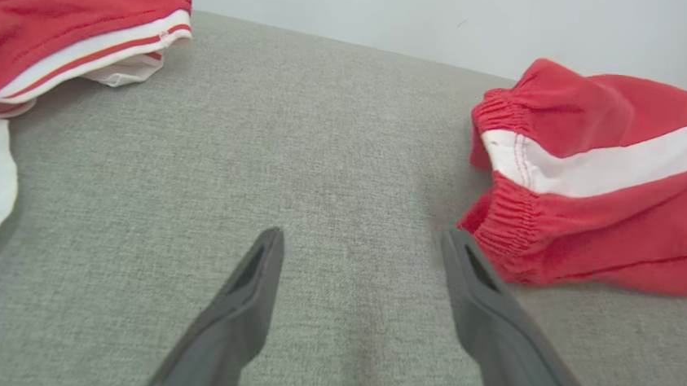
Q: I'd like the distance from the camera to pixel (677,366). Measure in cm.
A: about 15.6 cm
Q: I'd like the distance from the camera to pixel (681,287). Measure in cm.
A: about 18.0 cm
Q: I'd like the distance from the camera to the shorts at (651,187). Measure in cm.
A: about 17.3 cm
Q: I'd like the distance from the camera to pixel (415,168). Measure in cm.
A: about 21.9 cm
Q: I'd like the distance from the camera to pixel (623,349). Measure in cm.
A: about 15.7 cm
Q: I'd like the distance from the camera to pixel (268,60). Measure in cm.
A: about 29.2 cm
